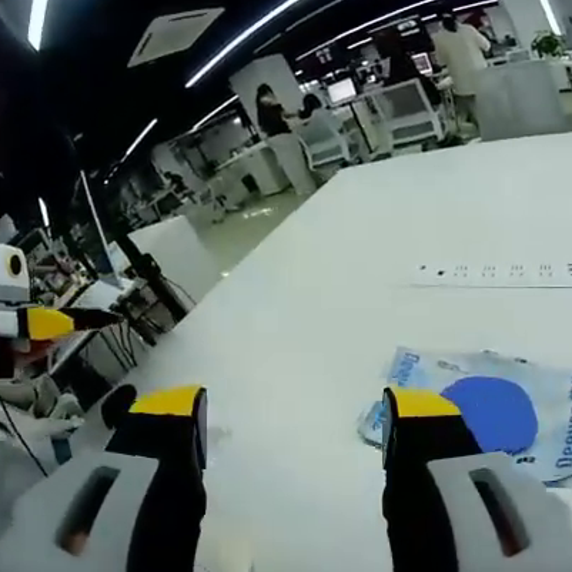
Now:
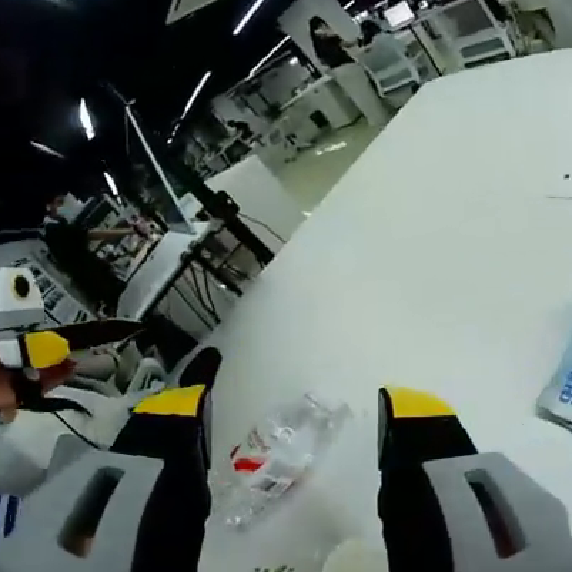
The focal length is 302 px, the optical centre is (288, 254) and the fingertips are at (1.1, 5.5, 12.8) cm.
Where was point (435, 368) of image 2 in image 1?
[292, 407]
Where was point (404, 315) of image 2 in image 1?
[277, 369]
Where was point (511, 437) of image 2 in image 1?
[337, 458]
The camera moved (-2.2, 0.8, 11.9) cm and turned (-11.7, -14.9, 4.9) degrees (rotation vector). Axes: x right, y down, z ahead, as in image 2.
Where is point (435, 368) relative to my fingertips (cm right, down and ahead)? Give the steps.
In image 1: (292, 407)
Lens distortion: too large to triangulate
Estimated depth ≈ 22.2 cm
Right of the camera ≈ 12.5 cm
Down from the camera ≈ 9.7 cm
Offset = (right, down, depth) - fingertips = (12.5, 9.7, 22.2) - (1.1, 5.5, 12.8) = (11.4, 4.2, 9.4) cm
If I closed now, would that point be between the fingertips? no
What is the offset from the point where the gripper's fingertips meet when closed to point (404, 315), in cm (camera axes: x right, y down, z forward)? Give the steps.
In image 1: (277, 369)
Lens distortion: too large to triangulate
Estimated depth ≈ 28.8 cm
Right of the camera ≈ 11.8 cm
Down from the camera ≈ 6.3 cm
Offset = (right, down, depth) - fingertips = (11.8, 6.3, 28.8) - (1.1, 5.5, 12.8) = (10.7, 0.8, 16.0) cm
If I closed now, would that point be between the fingertips? no
